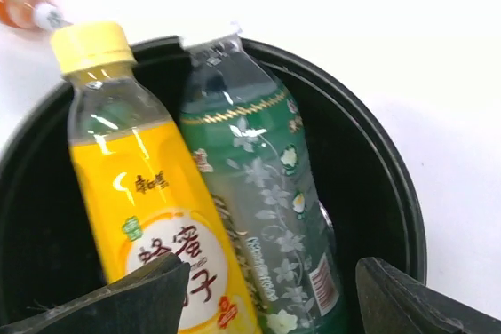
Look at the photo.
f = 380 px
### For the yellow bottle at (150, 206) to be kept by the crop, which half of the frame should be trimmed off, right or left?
right

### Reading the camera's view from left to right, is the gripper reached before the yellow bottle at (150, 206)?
no

